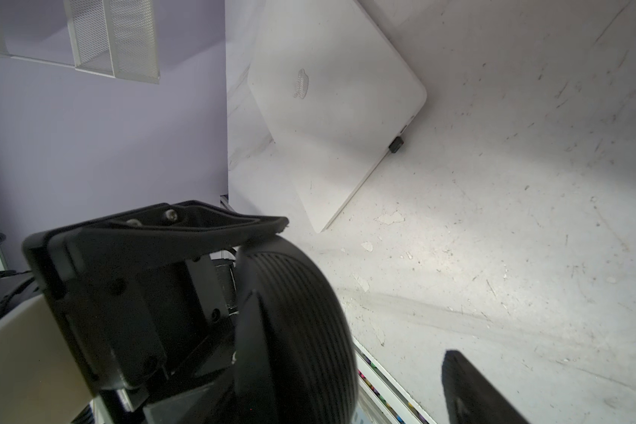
How much does the wrist need to advance for the fingertips to be even with the white laptop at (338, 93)? [centimeters] Format: JSON -> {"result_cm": 24.9}
The white laptop is on the left or the right of the end effector? Format: JSON -> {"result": "left"}
Homework: given the wrist camera view, must the robot's hand move up or down to point directly at the white laptop? Format: JSON -> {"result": "up"}
